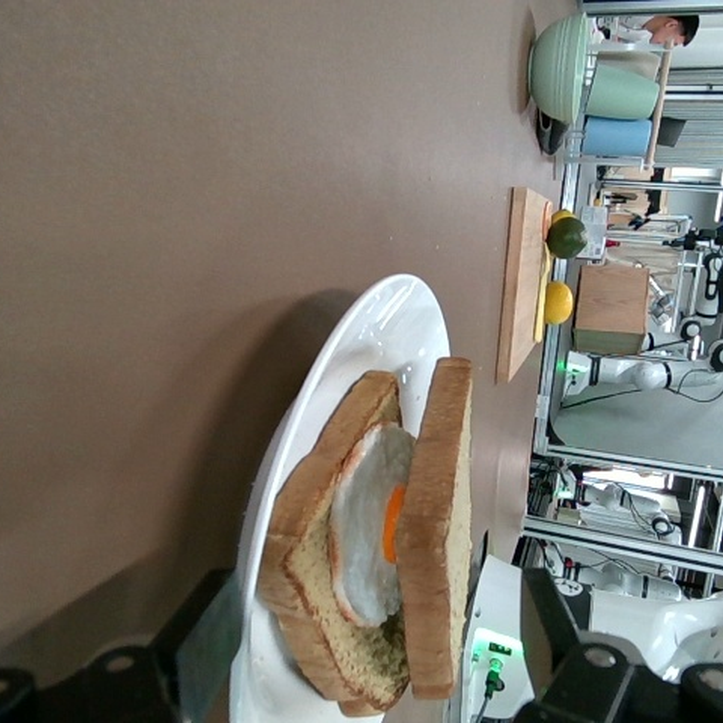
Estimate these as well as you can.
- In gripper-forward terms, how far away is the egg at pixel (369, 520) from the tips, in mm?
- Roughly 44 mm ahead of the tips.
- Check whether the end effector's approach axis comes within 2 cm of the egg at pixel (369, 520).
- yes
